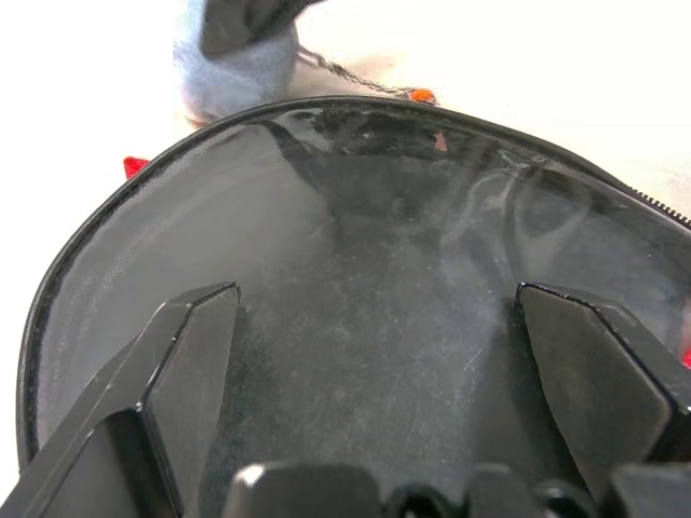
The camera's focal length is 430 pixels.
**Pixel (637, 303) is how far from the camera (m)? No need to be exact.**
0.12

**Please compute the straight-line distance between pixel (363, 327) and pixel (637, 303). Answer in m. No need to be exact.**
0.08

**Report the point-to-point distance between pixel (493, 326) and pixel (681, 218). Answer in m. No need to be exact.**
0.07

**How far is pixel (392, 204) away from pixel (485, 354) (m)? No need to be exact.**
0.06

**Quick one: depth of pixel (392, 204) (m)? No need to be exact.**
0.14

**Camera-to-pixel (681, 218) range (m)? No need to be exact.**
0.13

**What is the distance between the camera and pixel (493, 326) (m)? No need to be exact.**
0.11

